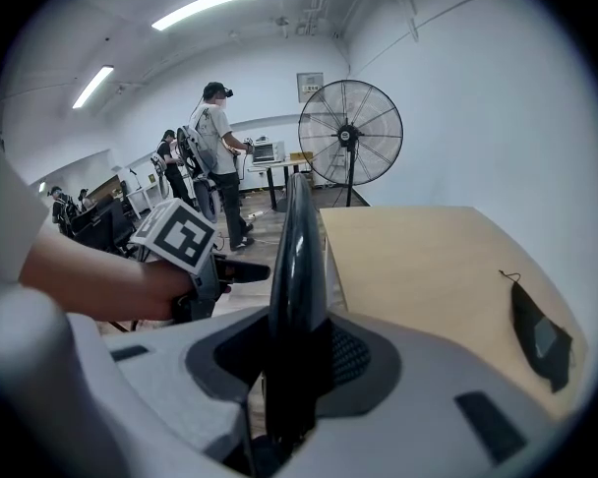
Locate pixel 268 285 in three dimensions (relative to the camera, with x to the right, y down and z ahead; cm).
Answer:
(-27.1, 41.2, 125.5)

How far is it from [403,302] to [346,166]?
1159mm

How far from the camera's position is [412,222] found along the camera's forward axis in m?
0.520

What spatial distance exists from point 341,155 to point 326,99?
0.454 m

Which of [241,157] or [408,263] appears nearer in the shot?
[408,263]

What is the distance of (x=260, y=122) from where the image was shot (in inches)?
94.21

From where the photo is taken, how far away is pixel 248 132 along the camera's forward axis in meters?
2.491

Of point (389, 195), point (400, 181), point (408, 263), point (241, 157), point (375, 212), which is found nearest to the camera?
point (408, 263)

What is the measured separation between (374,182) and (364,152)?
120.7 cm

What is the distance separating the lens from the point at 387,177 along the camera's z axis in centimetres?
166.0

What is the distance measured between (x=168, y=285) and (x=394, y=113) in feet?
4.296

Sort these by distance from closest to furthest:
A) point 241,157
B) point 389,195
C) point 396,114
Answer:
point 396,114 → point 389,195 → point 241,157

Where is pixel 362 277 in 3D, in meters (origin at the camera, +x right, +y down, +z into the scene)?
(0.158, 0.097, 0.348)

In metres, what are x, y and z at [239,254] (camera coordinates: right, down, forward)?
(-0.675, 0.175, 1.608)

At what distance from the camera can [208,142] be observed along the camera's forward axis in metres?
1.075

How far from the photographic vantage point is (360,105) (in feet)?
2.560

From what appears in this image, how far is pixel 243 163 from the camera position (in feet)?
9.433

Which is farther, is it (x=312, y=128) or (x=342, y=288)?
(x=312, y=128)

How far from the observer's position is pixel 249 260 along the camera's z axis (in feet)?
5.010

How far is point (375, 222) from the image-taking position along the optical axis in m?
0.537

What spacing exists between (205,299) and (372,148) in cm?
126.7

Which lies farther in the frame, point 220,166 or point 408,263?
point 220,166

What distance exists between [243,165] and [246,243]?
83.18 inches
